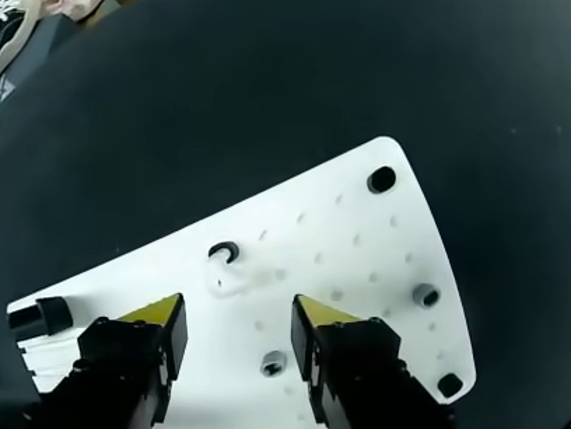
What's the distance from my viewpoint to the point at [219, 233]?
142 millimetres
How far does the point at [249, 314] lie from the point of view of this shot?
139 millimetres
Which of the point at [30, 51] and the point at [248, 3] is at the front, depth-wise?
the point at [248, 3]
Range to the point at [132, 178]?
154 millimetres
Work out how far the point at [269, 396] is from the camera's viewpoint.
136 millimetres
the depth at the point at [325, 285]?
138 millimetres
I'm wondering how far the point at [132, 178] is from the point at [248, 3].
135 millimetres
